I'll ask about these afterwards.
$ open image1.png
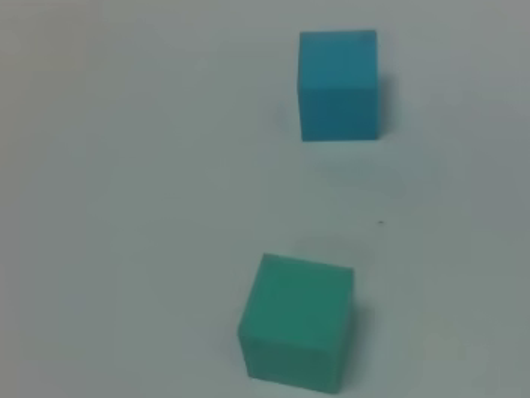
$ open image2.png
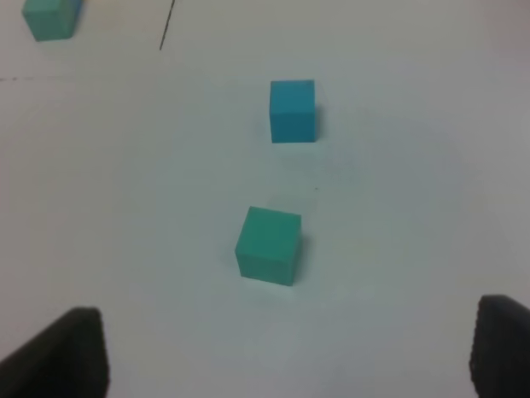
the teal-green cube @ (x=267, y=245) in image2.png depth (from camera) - 36.5 cm
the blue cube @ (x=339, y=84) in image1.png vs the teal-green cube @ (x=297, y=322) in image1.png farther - The blue cube
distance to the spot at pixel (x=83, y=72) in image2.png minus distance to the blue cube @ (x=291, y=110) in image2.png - 10.8 cm
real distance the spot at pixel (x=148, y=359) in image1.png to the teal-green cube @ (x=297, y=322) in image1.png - 8.1 cm
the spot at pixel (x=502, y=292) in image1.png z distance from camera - 41.6 cm
